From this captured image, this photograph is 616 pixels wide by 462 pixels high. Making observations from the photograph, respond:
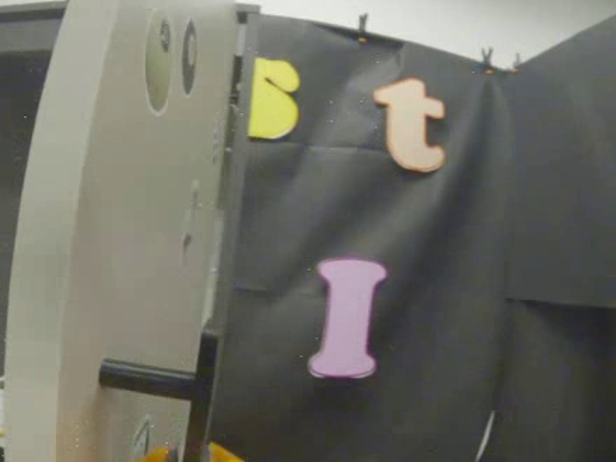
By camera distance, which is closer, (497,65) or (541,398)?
(541,398)

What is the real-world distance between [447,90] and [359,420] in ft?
3.161

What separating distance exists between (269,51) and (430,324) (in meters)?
0.845

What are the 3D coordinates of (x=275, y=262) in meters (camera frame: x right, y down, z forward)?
(-0.072, 0.080, 1.017)

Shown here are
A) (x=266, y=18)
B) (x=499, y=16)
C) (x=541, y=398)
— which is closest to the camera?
(x=541, y=398)

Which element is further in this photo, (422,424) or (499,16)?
(499,16)

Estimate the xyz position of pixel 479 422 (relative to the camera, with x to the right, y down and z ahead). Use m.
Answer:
(0.473, 0.525, 1.030)

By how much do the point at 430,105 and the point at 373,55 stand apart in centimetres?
20.7

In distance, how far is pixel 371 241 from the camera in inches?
41.46

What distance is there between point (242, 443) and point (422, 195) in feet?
2.591

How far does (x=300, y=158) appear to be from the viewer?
1.056m

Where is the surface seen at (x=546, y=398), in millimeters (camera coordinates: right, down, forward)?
(565, 388, 869)

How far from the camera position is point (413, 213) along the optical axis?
42.17 inches

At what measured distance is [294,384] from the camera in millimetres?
995

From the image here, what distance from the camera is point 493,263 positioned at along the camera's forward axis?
1.077 m

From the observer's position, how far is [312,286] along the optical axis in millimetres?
1023

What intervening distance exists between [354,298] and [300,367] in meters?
0.216

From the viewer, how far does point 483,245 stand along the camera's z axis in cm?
108.4

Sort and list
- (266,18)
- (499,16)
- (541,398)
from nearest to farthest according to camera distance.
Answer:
1. (541,398)
2. (266,18)
3. (499,16)

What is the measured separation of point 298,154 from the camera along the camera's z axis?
3.468ft

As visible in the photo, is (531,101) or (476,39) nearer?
(531,101)

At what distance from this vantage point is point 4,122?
0.557 metres

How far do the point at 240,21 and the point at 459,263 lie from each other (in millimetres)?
815
